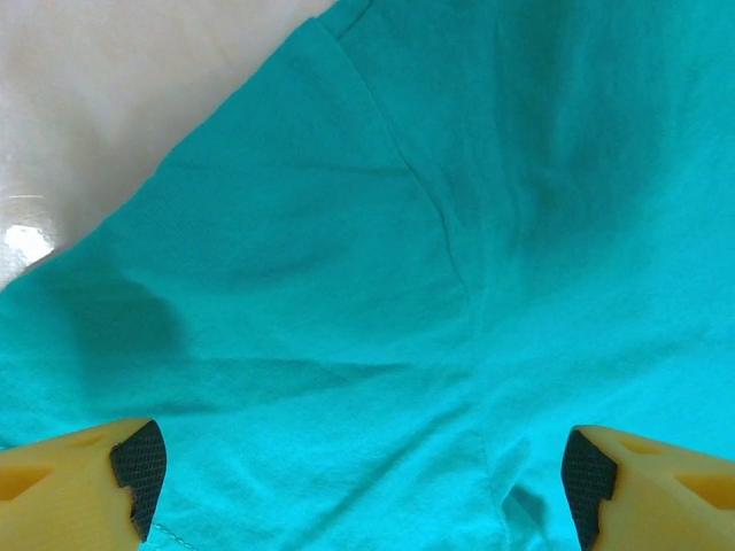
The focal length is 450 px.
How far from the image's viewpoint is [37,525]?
0.06 metres

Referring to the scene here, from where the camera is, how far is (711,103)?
12.5cm

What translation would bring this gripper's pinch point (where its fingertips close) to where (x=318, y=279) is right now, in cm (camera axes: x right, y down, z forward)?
(-1.1, -3.4, 1.9)

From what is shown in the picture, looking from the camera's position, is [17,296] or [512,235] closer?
[17,296]

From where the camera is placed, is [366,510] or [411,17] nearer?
[411,17]

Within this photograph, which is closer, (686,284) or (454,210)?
(454,210)

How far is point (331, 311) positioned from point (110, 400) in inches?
2.29

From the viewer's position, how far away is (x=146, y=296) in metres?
0.10

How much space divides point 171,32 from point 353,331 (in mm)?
79

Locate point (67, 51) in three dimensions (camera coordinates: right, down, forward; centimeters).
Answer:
(-5.5, -4.3, 8.3)

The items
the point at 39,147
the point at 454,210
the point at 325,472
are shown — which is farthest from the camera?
the point at 325,472

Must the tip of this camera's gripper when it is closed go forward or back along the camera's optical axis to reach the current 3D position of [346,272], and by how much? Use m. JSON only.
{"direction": "forward", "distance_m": 0.020}

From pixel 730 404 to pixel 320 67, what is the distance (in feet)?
0.68

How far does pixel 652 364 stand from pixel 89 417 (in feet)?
0.59

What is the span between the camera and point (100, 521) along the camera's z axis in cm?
7.4

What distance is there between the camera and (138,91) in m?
0.09

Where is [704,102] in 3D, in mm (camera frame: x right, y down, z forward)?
(96, -49, 124)

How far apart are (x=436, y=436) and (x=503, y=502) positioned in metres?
0.05

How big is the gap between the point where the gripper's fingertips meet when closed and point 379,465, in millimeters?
53

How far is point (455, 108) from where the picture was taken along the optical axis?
107 mm

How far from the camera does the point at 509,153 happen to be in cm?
11.4

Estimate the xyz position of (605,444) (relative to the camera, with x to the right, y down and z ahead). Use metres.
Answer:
(0.044, 0.030, 0.080)

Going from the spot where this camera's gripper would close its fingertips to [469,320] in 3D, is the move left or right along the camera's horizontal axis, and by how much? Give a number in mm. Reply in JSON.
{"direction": "right", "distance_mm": 31}

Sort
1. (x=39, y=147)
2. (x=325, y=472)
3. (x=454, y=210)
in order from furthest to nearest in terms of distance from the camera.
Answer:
(x=325, y=472), (x=454, y=210), (x=39, y=147)

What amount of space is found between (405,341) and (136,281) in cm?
7.0

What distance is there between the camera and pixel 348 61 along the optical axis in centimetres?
9.7

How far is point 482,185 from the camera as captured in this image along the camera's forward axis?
0.12 m
